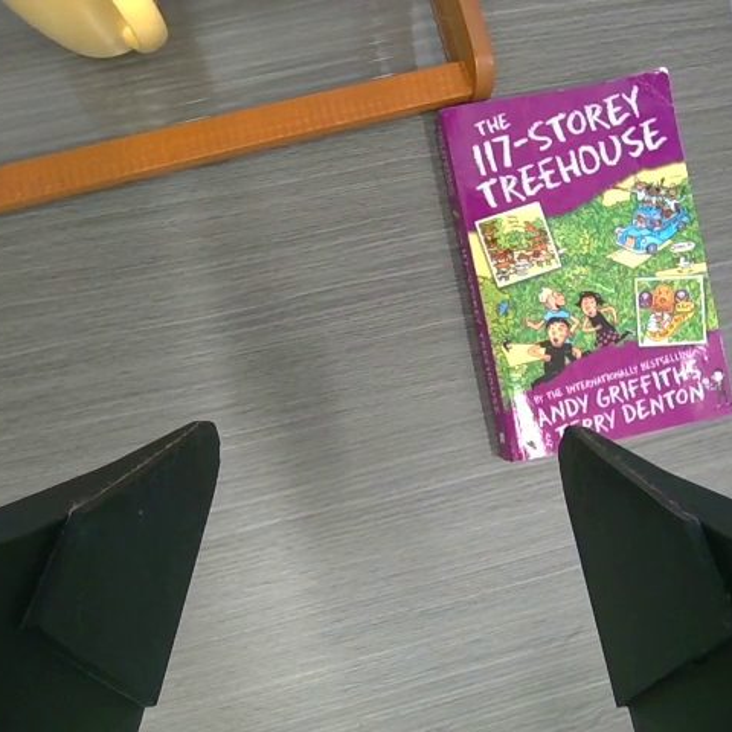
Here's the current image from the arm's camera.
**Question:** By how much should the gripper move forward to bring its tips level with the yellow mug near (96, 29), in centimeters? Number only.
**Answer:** 21.6

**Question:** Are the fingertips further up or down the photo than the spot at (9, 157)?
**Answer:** Down

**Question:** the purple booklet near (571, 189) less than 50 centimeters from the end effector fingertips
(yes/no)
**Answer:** Yes

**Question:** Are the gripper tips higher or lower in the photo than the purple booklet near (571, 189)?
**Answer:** Lower

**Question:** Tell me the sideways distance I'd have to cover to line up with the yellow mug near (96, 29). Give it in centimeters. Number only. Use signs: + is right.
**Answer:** -13.8

